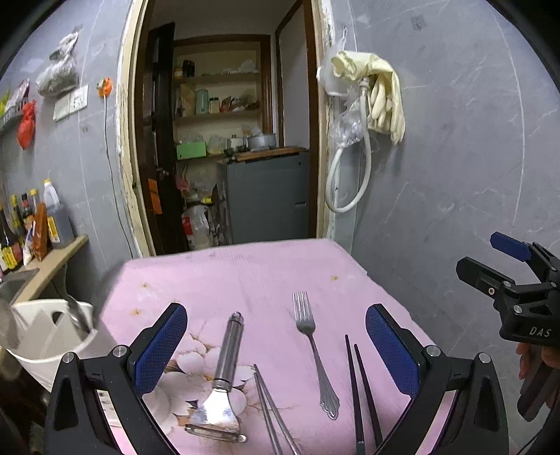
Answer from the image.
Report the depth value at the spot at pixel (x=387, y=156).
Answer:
It's 58.5 cm away.
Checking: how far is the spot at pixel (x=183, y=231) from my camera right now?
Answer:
Around 148.0 cm.
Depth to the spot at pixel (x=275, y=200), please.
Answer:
I'd estimate 111.4 cm.
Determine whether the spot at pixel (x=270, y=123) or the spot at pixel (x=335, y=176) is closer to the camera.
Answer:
The spot at pixel (x=335, y=176), by the look of it.
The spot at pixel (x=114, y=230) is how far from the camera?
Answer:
60.1 cm from the camera.
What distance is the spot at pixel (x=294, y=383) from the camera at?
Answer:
Roughly 19.3 cm.
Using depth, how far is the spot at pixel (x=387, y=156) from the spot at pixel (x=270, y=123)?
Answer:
My estimate is 138.3 cm.
